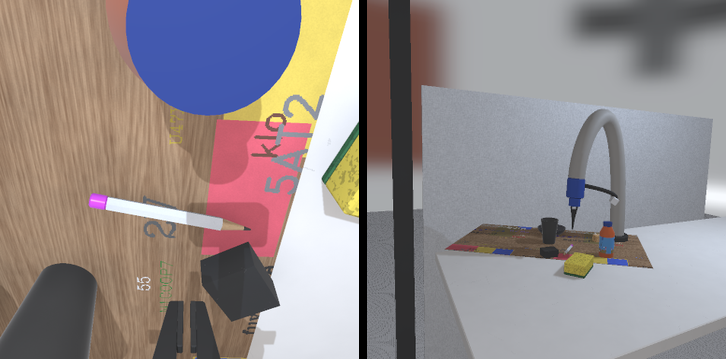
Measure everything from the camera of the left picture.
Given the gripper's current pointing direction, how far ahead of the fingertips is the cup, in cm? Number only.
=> 3.2
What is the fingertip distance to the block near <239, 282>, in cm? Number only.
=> 9.3
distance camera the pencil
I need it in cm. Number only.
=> 21.6
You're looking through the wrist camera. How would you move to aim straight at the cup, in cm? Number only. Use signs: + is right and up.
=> (-8.5, -5.9)
